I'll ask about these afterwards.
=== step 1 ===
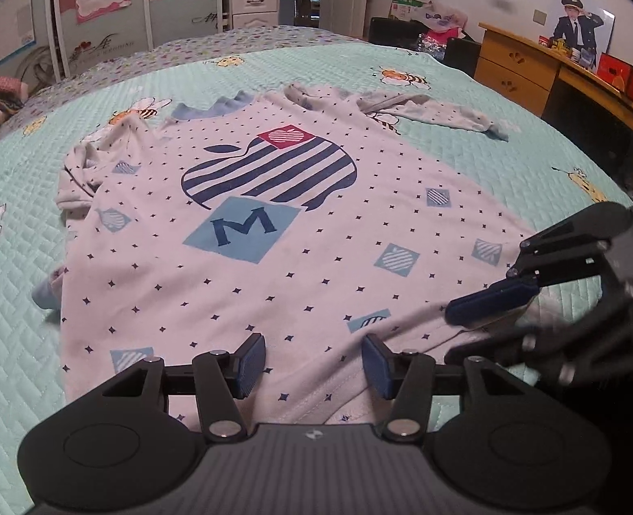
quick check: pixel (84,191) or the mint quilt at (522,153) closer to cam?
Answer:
pixel (84,191)
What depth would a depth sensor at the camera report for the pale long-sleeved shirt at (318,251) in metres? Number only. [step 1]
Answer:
0.212
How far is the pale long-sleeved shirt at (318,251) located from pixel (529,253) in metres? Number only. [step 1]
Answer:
0.145
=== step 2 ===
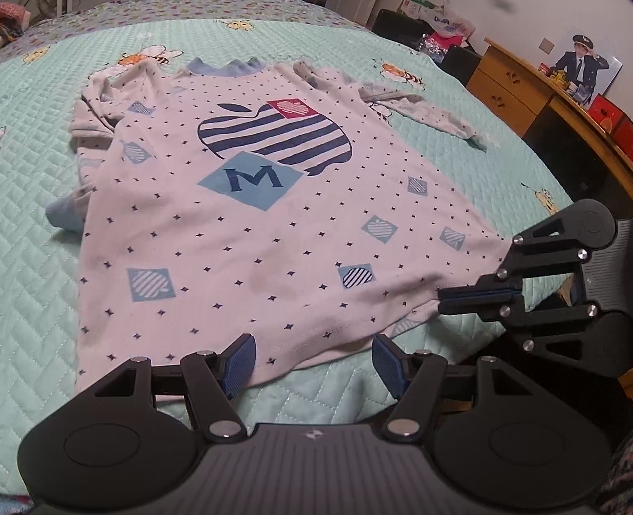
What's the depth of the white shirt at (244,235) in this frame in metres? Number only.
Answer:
0.215
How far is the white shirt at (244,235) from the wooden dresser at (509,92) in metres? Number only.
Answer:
1.513
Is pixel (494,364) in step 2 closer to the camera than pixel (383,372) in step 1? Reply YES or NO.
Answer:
YES.
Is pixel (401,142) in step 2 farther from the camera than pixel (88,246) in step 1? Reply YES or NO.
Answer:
YES.
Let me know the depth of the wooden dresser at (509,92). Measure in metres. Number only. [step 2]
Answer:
1.071
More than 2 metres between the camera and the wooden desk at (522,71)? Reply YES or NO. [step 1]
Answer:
NO.
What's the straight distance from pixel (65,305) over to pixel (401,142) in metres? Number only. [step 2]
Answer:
0.395
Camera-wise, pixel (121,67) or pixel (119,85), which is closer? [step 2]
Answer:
pixel (119,85)
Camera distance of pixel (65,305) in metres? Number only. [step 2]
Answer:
0.148
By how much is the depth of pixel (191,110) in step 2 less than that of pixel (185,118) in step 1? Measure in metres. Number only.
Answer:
0.071
